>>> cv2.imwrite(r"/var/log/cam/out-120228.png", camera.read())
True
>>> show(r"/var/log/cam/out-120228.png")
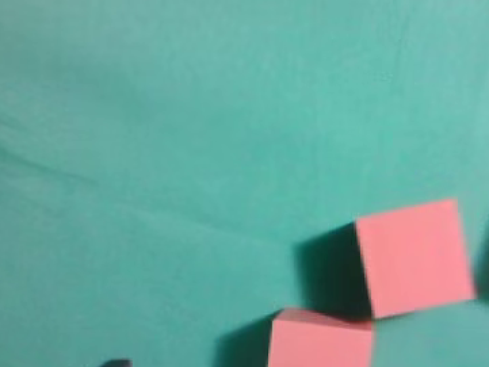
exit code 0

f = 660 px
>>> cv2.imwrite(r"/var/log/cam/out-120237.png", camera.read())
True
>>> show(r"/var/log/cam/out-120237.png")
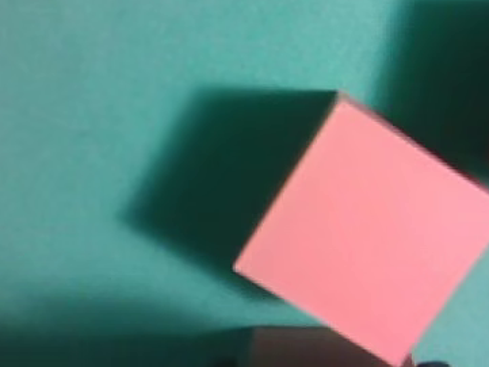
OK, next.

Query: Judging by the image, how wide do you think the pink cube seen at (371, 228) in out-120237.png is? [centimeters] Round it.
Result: I'd estimate 3 cm.
